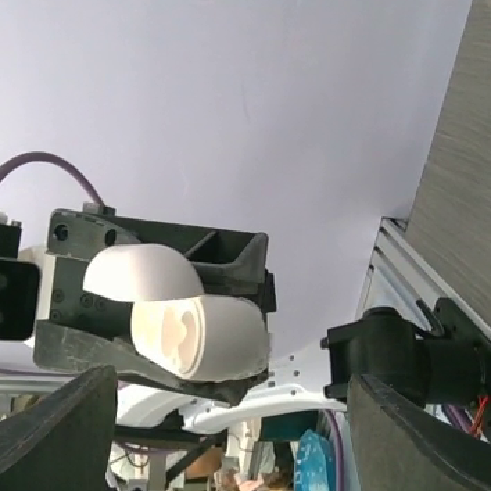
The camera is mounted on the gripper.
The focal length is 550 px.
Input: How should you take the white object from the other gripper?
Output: Gently, without straining its lid
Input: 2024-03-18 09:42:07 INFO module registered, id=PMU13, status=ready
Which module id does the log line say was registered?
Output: PMU13
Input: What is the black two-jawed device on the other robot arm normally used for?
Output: It is used to grasp and hold objects.
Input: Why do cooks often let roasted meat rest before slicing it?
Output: So it keeps more juices
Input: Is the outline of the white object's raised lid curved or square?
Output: Curved
